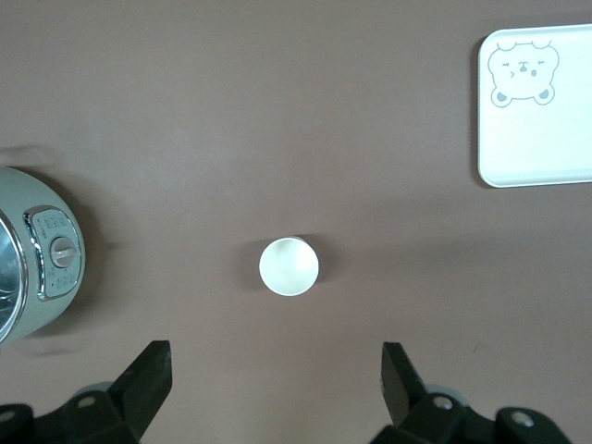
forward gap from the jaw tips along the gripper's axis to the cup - 38.3 cm
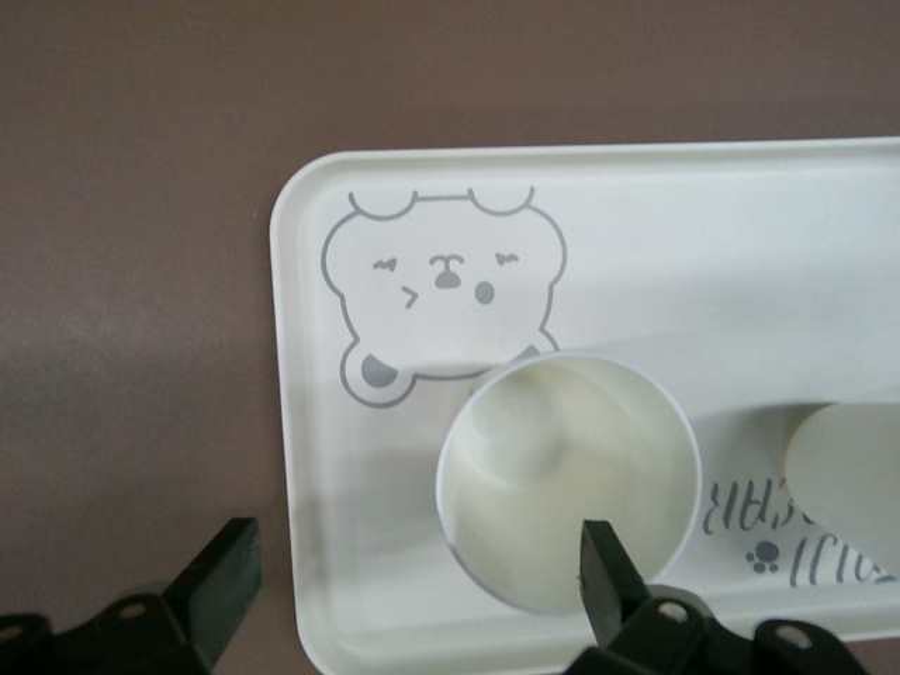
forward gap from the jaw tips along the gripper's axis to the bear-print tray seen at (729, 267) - 8.6 cm
